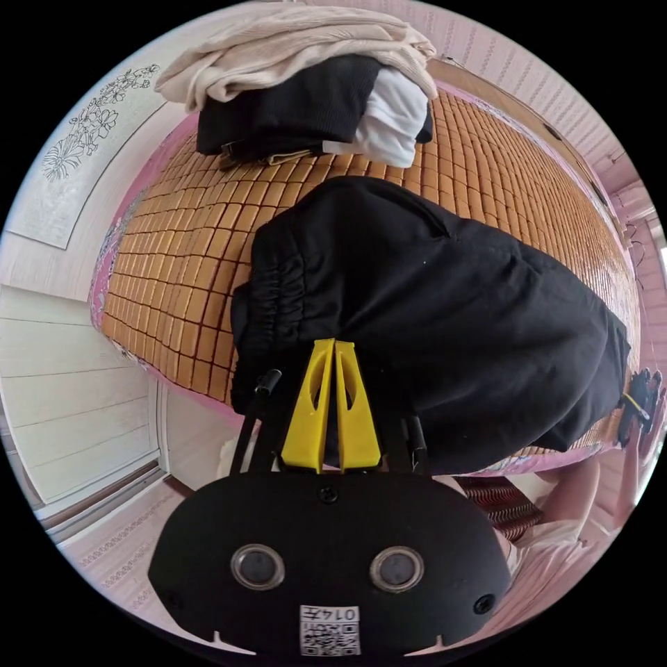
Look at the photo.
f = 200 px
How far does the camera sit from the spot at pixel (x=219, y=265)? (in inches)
7.1 in
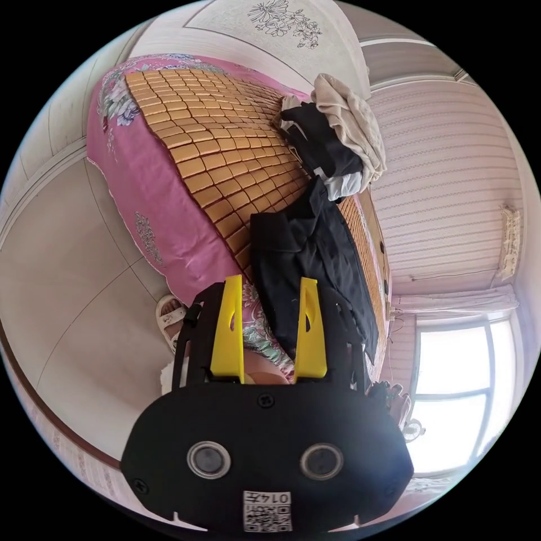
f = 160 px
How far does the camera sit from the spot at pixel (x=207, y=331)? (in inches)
3.0 in
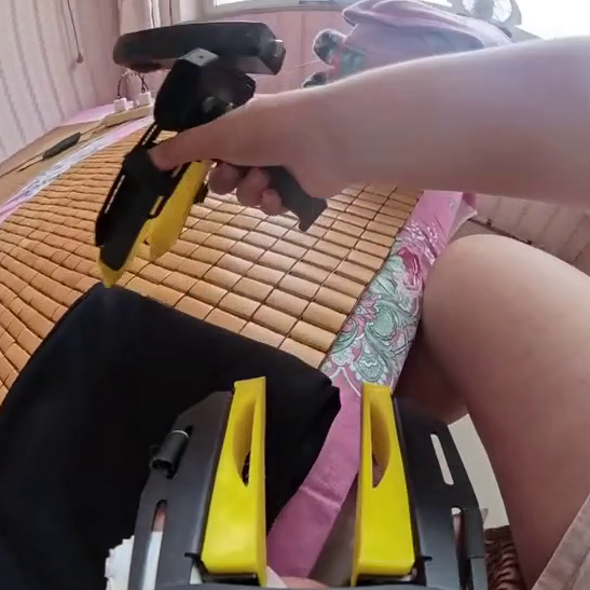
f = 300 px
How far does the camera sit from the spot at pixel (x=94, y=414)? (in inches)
7.2 in
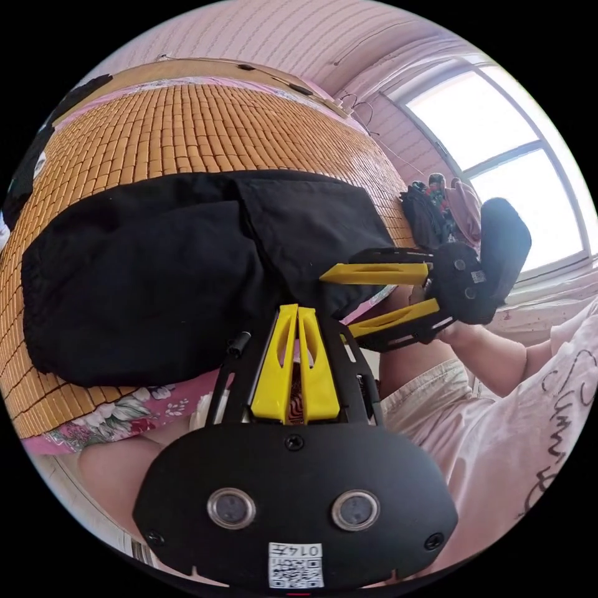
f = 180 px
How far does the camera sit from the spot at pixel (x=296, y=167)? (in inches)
11.8 in
